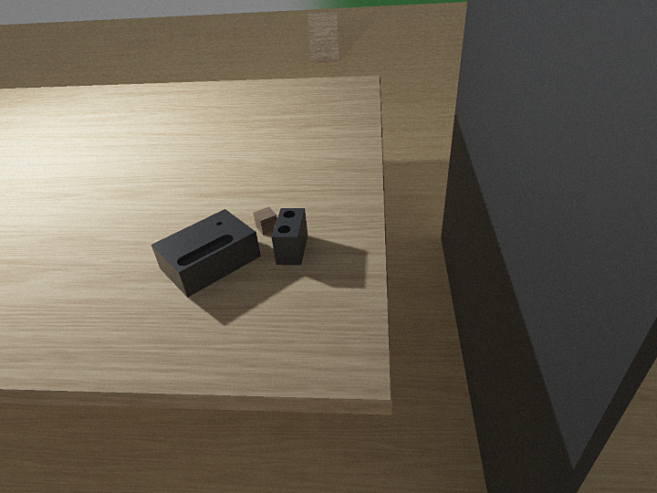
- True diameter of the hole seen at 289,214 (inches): 0.8
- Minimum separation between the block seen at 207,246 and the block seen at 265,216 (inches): 1.4
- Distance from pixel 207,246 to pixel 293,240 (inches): 5.2
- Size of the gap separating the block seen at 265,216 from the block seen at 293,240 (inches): 0.8
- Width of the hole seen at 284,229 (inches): 0.8
